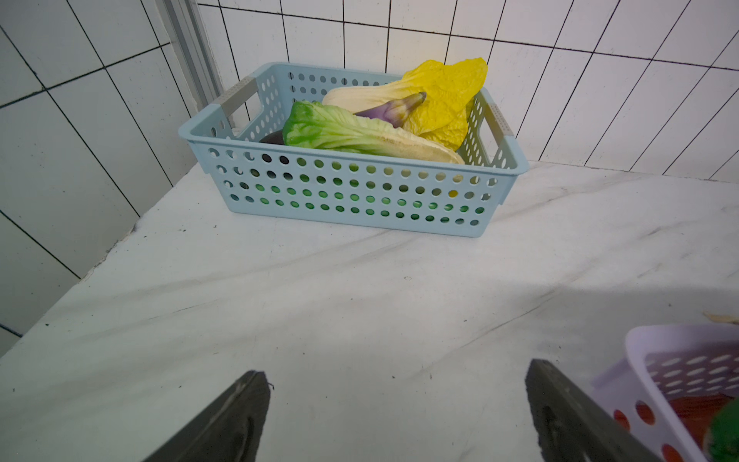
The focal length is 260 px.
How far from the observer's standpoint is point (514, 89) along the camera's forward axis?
1.157 feet

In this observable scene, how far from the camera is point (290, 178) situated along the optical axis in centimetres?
22.8

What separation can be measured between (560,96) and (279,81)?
1.262 feet

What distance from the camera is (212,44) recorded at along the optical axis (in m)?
0.35

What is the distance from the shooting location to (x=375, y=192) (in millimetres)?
228

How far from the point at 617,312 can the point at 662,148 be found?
1.091ft

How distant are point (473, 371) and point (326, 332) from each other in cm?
10.6

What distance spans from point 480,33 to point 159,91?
1.322 ft

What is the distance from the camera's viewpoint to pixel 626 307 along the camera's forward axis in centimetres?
22.7

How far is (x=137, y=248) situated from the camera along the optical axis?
224mm

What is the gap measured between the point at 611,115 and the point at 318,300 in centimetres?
45.9

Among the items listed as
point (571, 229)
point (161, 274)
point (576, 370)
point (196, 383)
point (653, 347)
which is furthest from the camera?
point (571, 229)

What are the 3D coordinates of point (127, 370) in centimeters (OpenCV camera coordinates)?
(-15.8, 8.0, 16.0)

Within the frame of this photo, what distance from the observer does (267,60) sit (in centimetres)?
35.8

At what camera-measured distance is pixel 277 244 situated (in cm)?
23.8

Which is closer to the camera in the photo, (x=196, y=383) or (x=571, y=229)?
(x=196, y=383)

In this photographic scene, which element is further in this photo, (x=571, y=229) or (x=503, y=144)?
(x=571, y=229)

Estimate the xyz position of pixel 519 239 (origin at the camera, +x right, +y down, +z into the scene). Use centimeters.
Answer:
(14.3, 0.7, 27.1)

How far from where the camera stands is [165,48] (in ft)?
1.05

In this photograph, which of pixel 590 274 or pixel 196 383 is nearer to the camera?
pixel 196 383

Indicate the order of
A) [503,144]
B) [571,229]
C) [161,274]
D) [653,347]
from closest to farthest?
[653,347] < [161,274] < [503,144] < [571,229]

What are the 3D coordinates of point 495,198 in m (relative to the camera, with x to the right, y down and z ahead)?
(0.097, -0.028, 0.224)

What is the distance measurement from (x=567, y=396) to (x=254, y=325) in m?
0.18
